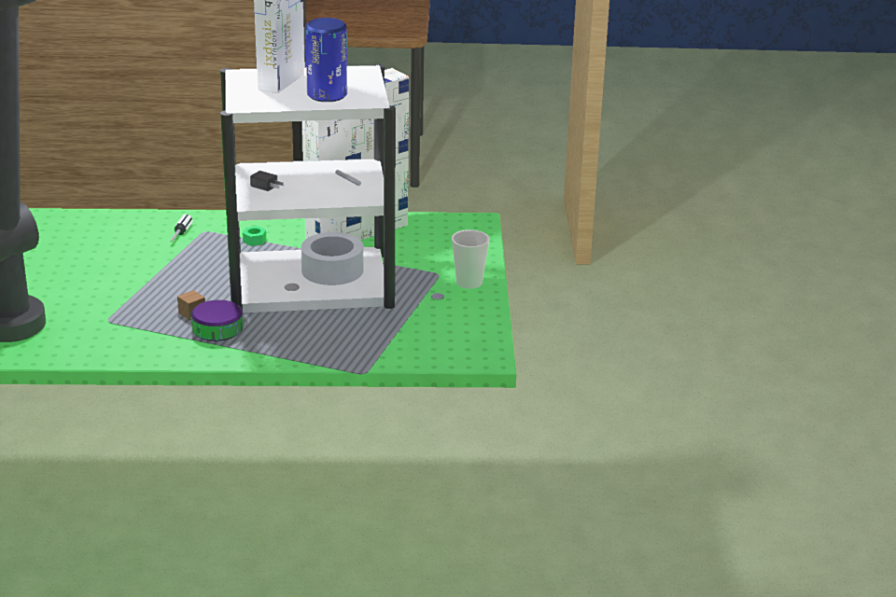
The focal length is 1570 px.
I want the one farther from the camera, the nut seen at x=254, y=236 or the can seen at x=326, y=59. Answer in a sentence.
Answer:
Between the nut seen at x=254, y=236 and the can seen at x=326, y=59, the greater distance from the camera belongs to the nut.
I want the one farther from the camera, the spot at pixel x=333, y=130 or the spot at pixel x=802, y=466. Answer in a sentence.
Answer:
Between the spot at pixel x=333, y=130 and the spot at pixel x=802, y=466, the greater distance from the camera belongs to the spot at pixel x=802, y=466.
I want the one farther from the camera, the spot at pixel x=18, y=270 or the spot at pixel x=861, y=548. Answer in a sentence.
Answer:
Between the spot at pixel x=18, y=270 and the spot at pixel x=861, y=548, the greater distance from the camera belongs to the spot at pixel x=861, y=548.
